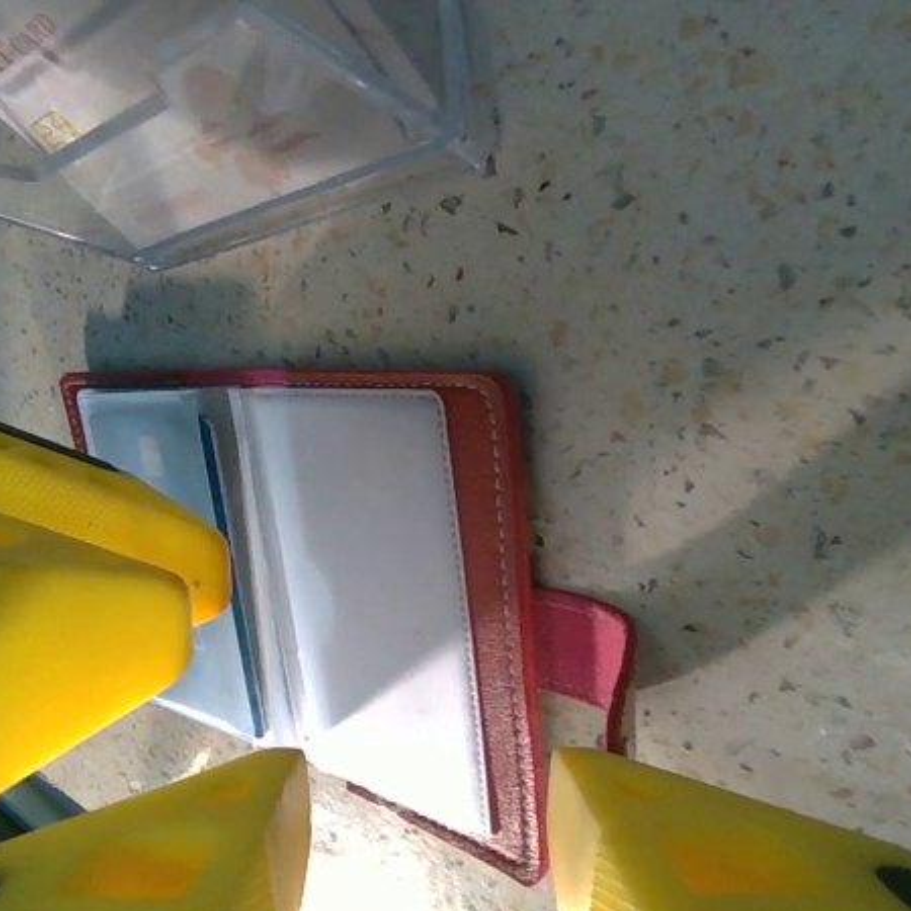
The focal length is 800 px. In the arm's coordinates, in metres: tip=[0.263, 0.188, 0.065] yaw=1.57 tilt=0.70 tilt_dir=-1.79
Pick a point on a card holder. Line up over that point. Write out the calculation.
Card holder: pixel (507, 567)
Going straight down, the gripper lands at: (639, 614)
Gap right in the image: about -0.021 m
Gap up in the image: about 0.006 m
Image right, in the arm's axes = (cos(yaw), sin(yaw)) = (cos(1.57), sin(1.57)) = (0.001, 1.000)
Image up, in the arm's axes = (-sin(yaw), cos(yaw)) = (-1.000, 0.001)
Move = gap right * image right + gap up * image up = -0.021 * (0.001, 1.000) + 0.006 * (-1.000, 0.001) = (-0.006, -0.021) m
Goal = tip + move = (0.263, 0.188) + (-0.006, -0.021) = (0.257, 0.167) m
Length of the move = sqrt((-0.006)^2 + (-0.021)^2) = 0.022 m
Lined up before moving (within 0.02 m)? 0.022 >= 0.02, so no
